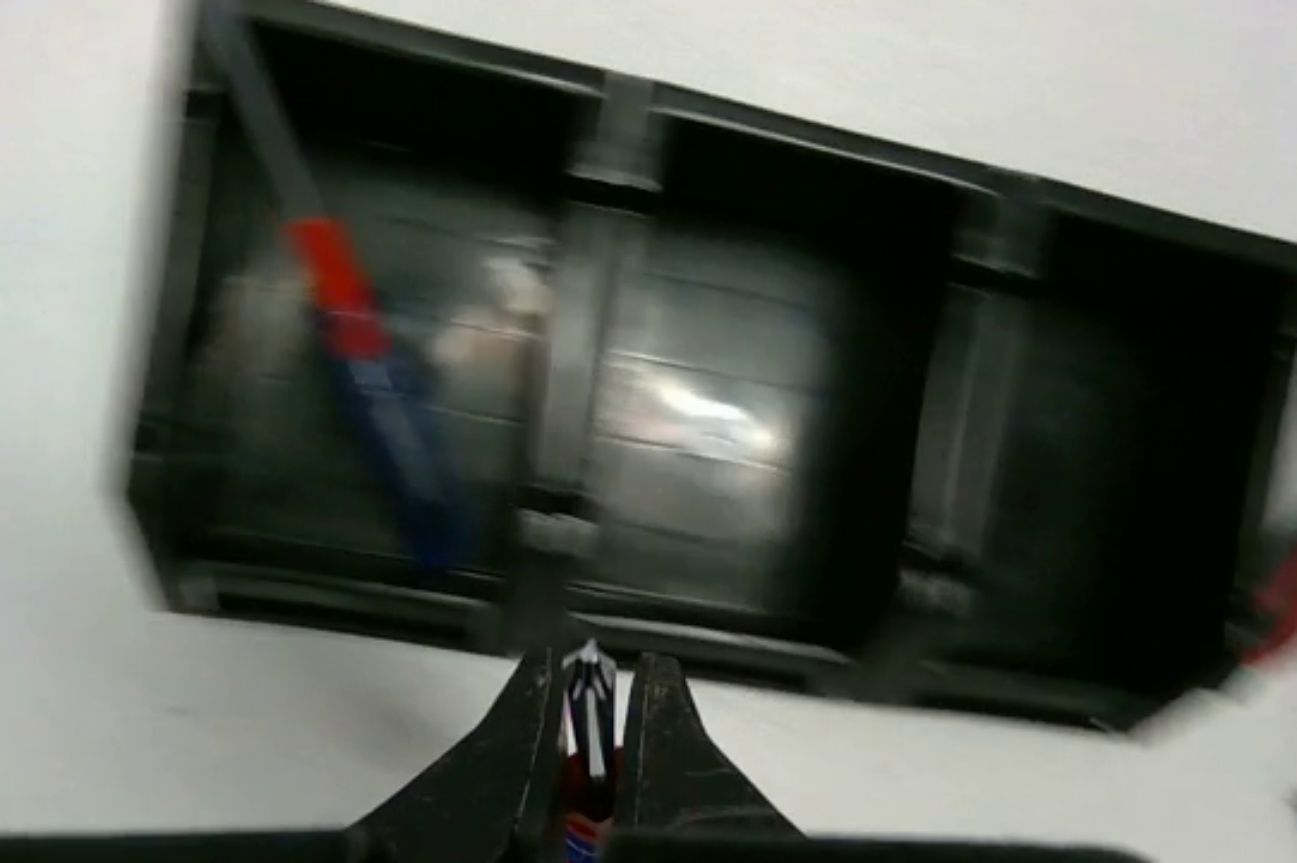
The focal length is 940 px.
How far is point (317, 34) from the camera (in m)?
0.252
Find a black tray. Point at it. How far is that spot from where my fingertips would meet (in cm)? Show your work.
Where the fingertips would meet: at (609, 678), depth ≈ 14.9 cm
Black tray: at (818, 408), depth ≈ 36.1 cm
Forward = object depth - fingertip depth = 36.1 - 14.9 = 21.2 cm
Right of the fingertips ≈ 7.2 cm
Down from the fingertips ≈ -7.9 cm
Distance = √(forward² + right² + down²) = √(21.2² + 7.2² + (-7.9)²) = 23.7 cm
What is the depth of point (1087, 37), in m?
0.366
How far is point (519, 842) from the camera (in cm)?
7.6
